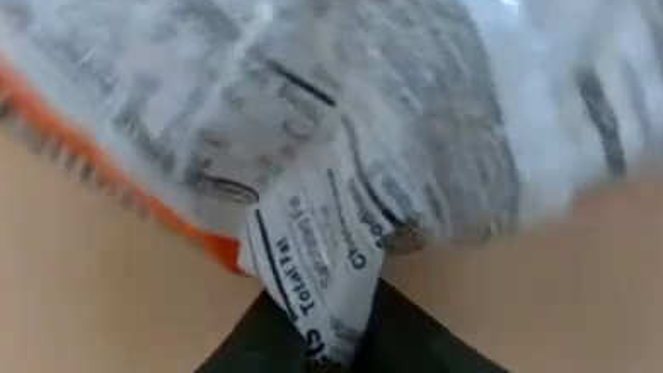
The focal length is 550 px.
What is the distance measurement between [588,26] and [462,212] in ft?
0.128

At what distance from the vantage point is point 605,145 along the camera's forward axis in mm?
102

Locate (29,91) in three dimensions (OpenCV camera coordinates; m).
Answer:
(-0.058, -0.018, 0.100)

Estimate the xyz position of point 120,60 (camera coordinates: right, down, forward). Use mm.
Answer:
(-39, -23, 98)

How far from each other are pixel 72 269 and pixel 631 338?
112 millimetres

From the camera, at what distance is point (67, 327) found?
11.0 centimetres

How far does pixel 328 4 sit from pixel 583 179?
53 millimetres

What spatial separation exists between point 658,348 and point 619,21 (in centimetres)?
6.2

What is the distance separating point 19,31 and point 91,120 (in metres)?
0.021

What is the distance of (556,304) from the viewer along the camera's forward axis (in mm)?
112

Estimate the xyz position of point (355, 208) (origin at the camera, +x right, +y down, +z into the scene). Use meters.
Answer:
(0.003, 0.004, 0.088)

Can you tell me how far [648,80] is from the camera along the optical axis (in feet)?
0.337

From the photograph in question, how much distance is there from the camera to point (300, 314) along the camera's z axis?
0.080m

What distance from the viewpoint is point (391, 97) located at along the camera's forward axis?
0.093 metres

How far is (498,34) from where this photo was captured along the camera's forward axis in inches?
3.77

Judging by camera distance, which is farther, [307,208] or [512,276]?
[512,276]

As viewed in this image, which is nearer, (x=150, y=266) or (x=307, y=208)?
(x=307, y=208)

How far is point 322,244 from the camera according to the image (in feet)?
0.284

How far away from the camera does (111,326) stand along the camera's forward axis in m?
0.110
